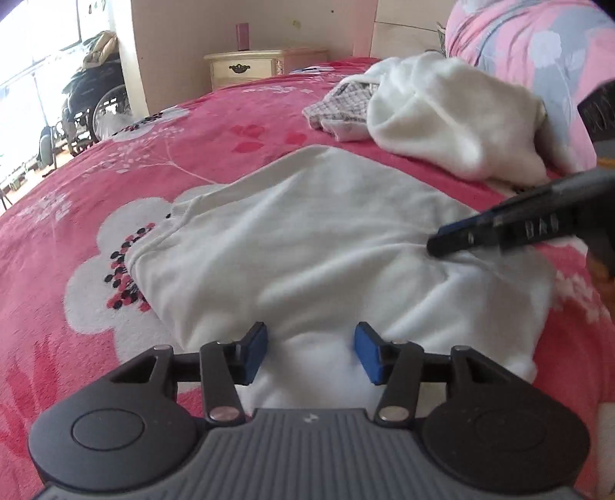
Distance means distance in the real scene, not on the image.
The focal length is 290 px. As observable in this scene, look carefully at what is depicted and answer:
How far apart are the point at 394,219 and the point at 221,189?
165mm

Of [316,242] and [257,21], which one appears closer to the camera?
[316,242]

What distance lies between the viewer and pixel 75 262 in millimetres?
243

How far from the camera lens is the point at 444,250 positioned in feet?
0.640

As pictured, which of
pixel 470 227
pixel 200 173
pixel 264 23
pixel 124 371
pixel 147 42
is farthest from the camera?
pixel 264 23

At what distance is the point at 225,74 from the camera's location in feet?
4.178

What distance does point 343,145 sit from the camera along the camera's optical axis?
1.334 ft

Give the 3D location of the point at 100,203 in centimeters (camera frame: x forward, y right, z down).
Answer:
(31.8, -29.3, -8.3)

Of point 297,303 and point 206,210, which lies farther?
point 206,210

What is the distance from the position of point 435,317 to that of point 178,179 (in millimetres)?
354

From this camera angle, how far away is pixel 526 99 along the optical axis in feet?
1.150

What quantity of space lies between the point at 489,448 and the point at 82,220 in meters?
0.436

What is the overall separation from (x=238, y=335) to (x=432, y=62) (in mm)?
517

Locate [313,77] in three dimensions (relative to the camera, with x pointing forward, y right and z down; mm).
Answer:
(777, 9, -587)

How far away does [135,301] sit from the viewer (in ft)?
0.689

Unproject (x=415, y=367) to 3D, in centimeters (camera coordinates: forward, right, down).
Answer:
(8.3, 3.3, 3.3)

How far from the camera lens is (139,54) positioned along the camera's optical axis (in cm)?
105.2

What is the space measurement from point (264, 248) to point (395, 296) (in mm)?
98

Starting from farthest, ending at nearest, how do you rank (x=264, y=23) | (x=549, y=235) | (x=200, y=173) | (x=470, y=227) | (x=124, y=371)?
(x=264, y=23), (x=200, y=173), (x=470, y=227), (x=549, y=235), (x=124, y=371)

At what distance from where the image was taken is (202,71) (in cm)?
134.8

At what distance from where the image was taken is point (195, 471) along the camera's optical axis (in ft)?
0.135

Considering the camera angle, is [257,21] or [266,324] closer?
[266,324]

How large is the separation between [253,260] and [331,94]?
0.482 metres
